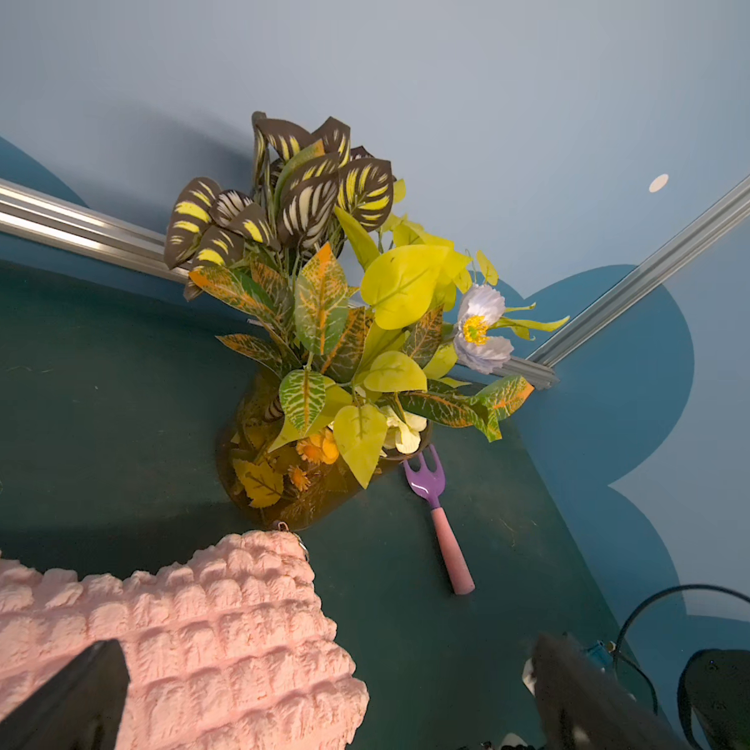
[request] The decoration seen at (x=352, y=389), relative to the gripper: left side or right side?
[reply] Hmm, right.
[request] What distance separates the decoration seen at (x=352, y=389) from the camera? No need to be exact.
[reply] 28 centimeters, roughly.
